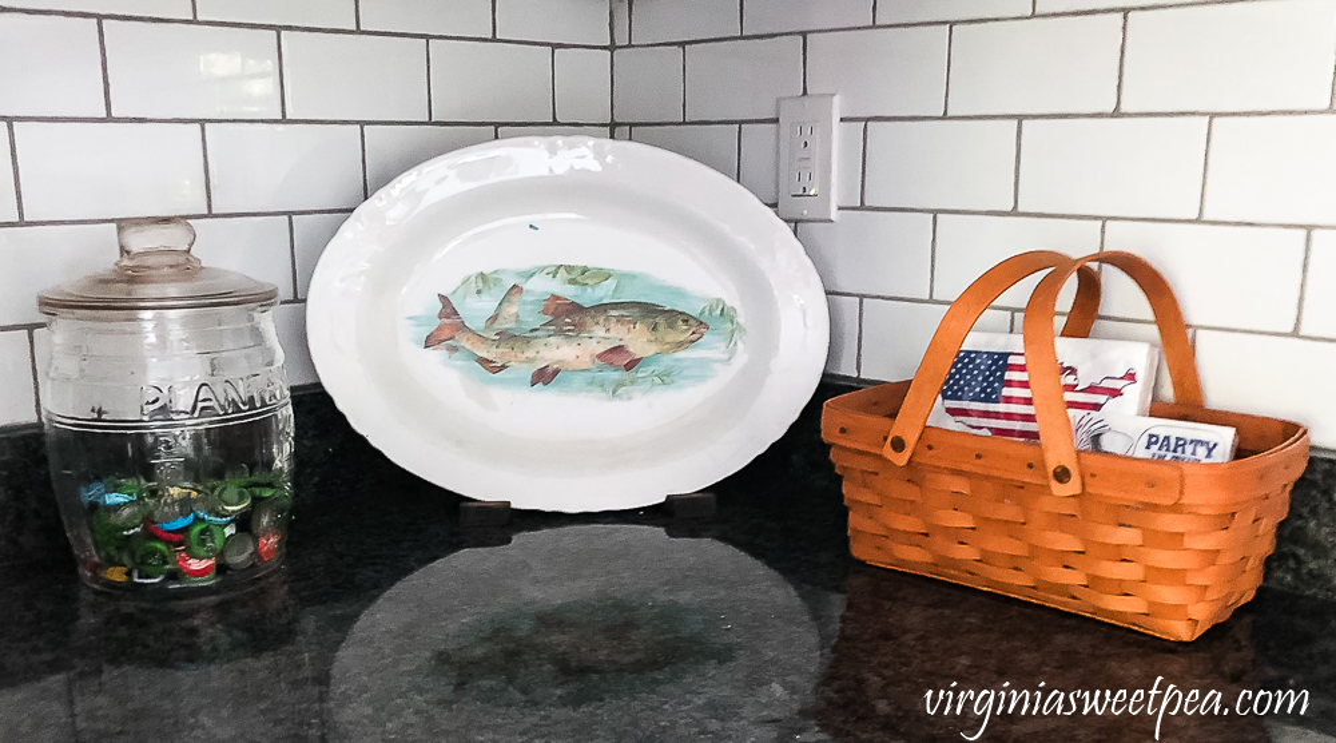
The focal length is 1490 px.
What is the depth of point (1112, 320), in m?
1.15
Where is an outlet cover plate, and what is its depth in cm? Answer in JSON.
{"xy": [807, 157], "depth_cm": 132.3}
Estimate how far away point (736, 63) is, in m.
1.38
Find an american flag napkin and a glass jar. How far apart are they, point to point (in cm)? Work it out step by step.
American flag napkin: at (1006, 384), depth: about 112.4 cm
Glass jar: at (166, 417), depth: about 111.5 cm
Difference across the image: about 63.1 cm
Depth difference = 112.4 - 111.5 = 0.9 cm
Straight-line distance = sqrt(difference across the image^2 + depth difference^2) = sqrt(63.1^2 + 0.9^2) = 63.1 cm
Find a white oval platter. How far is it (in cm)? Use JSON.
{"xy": [567, 325], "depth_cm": 129.6}
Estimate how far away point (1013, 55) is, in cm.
118.3
